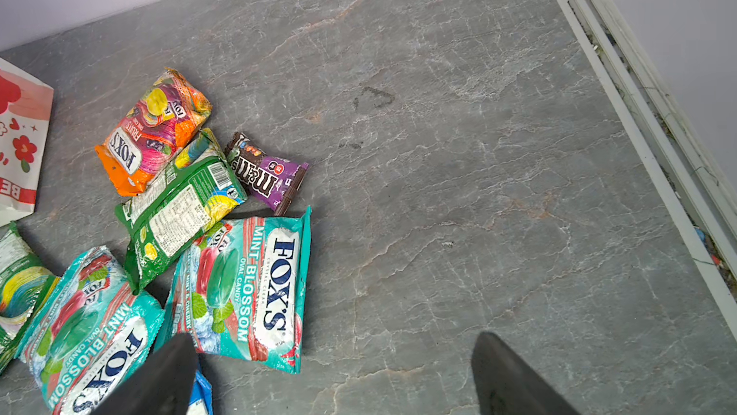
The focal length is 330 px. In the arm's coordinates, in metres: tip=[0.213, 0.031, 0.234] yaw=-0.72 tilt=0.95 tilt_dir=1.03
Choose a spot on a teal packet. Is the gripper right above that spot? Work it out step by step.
Teal packet: pixel (235, 302)
Spot straight below the gripper: (391, 343)
Offset right in the image ≈ -0.134 m
Offset up in the image ≈ 0.033 m
Image right, in the arm's axes = (cos(yaw), sin(yaw)) = (cos(-0.72), sin(-0.72)) = (0.752, -0.659)
Image up, in the arm's axes = (-sin(yaw), cos(yaw)) = (0.659, 0.752)
Move = offset right × image right + offset up × image up = -0.134 × (0.752, -0.659) + 0.033 × (0.659, 0.752) = (-0.079, 0.113) m
Target = tip + move = (0.213, 0.031) + (-0.079, 0.113) = (0.134, 0.144) m
Distance to move = √((-0.079)² + 0.113²) = 0.138 m
Lined up (within 0.02 m)? 0.138 ≥ 0.02, so no
